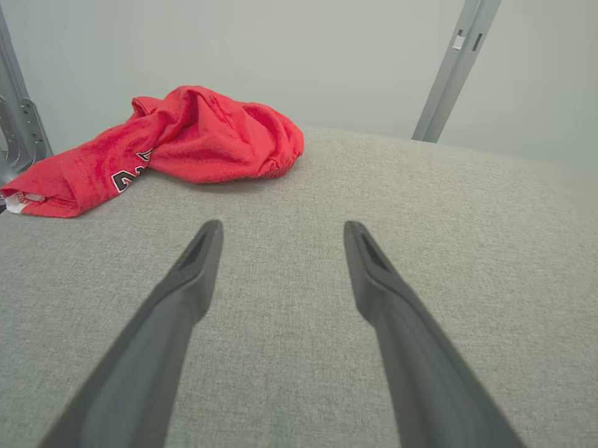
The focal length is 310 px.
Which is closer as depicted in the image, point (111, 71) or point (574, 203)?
point (574, 203)

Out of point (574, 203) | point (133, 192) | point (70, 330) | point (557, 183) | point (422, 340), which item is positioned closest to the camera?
point (422, 340)

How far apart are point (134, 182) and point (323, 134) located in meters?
0.26

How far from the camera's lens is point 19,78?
24.94 inches

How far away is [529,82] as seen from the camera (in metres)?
0.72

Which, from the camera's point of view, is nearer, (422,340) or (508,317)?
(422,340)

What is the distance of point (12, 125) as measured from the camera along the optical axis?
650 mm

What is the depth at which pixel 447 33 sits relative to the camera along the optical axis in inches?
25.33

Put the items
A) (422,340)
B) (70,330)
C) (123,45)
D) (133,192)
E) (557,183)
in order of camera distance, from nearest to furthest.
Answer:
(422,340), (70,330), (133,192), (557,183), (123,45)

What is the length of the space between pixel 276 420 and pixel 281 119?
285 mm

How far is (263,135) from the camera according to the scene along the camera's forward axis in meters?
0.30

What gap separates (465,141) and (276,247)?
0.76 meters

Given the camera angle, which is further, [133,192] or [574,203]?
[574,203]

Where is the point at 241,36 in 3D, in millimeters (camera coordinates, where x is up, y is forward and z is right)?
(401, 622, -122)

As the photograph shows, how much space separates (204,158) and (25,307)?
6.75 inches

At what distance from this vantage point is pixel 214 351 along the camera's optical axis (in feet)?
0.58

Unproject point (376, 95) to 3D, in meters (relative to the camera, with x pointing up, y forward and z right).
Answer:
(0.302, 0.717, 0.181)

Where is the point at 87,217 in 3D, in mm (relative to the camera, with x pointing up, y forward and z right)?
(5, 242, -179)

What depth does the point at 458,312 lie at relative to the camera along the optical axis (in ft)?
0.74

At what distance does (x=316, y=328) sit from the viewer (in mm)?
199

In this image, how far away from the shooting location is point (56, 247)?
0.702 ft

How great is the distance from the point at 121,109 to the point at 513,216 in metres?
0.81

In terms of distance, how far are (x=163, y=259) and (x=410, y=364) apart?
0.20 m
